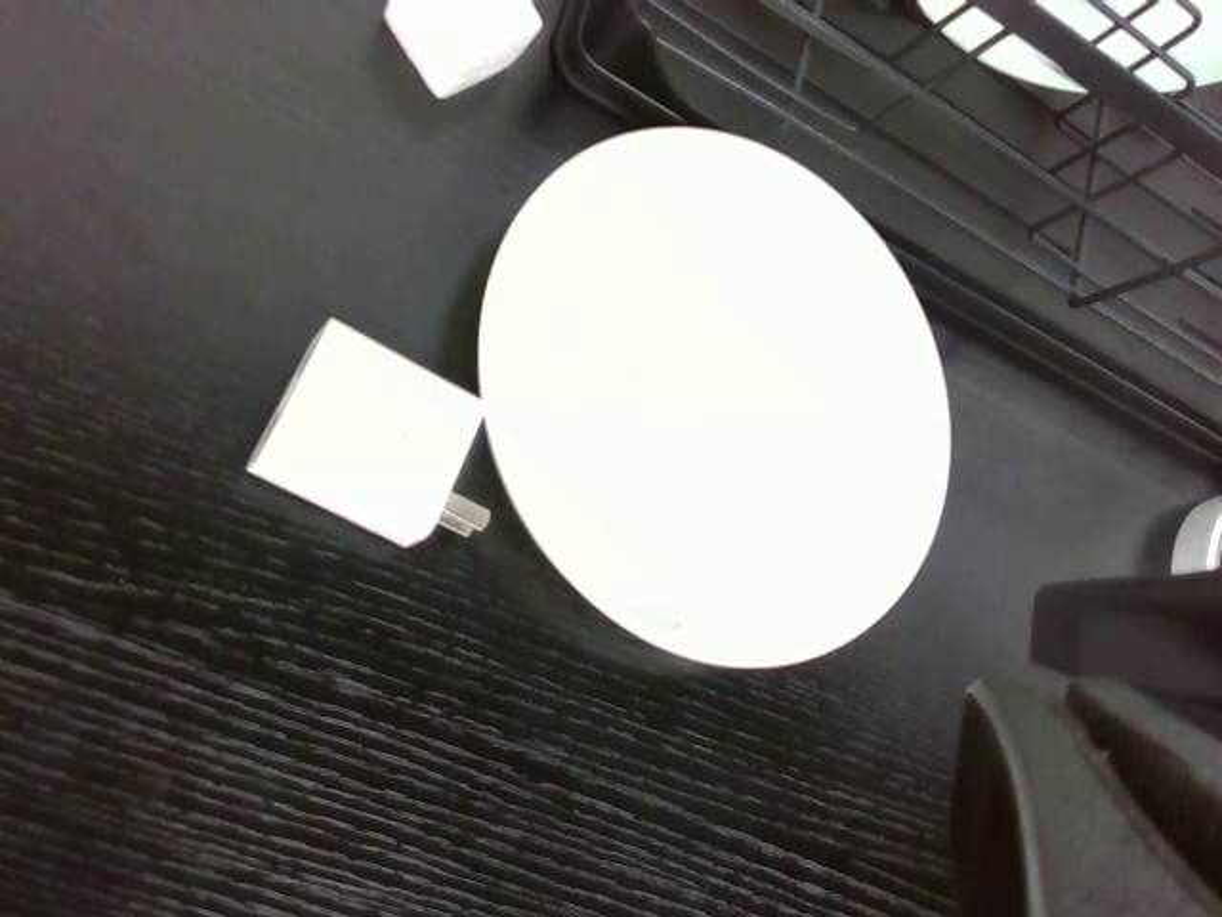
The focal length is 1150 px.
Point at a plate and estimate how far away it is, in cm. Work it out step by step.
Pixel: (716, 392)
Edge pixels: (715, 130), (715, 663)
Apparent span = 663 − 130 = 533 px
Physical span ≈ 19.2 cm
Distance from the camera = focal length × physical span ÷ apparent span = 1150 × 19.2 ÷ 533 = 41.4 cm
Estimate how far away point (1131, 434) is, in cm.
51.8
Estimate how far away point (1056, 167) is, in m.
0.507
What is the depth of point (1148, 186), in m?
0.543
